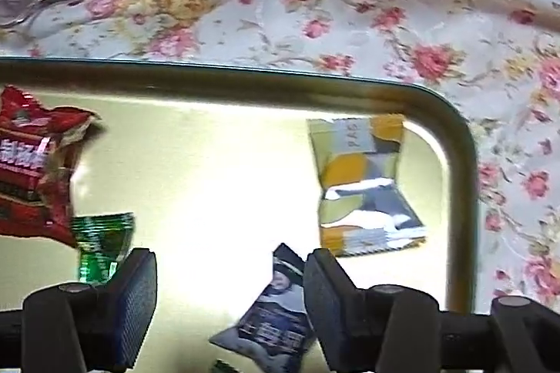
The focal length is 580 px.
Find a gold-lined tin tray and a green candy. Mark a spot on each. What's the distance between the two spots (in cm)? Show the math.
Gold-lined tin tray: pixel (197, 78), depth ~ 29.7 cm
Green candy: pixel (104, 241), depth ~ 28.0 cm
Gap across the image ~ 9.4 cm
Depth gap = 29.7 - 28.0 = 1.7 cm
Distance = sqrt(gap across the image**2 + depth gap**2) = sqrt(9.4**2 + 1.7**2) = 9.6 cm
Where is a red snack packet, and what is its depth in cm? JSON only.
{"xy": [30, 164], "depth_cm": 27.2}
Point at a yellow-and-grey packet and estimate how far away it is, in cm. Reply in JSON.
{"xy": [361, 188], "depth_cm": 27.2}
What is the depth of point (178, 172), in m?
0.299
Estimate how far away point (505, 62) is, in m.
0.304
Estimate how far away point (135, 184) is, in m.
0.299
